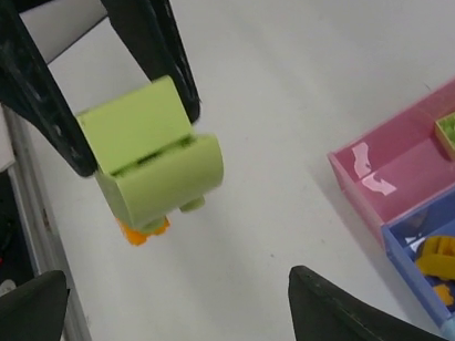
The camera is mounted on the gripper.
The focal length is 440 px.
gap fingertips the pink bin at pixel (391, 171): 31.4 centimeters.
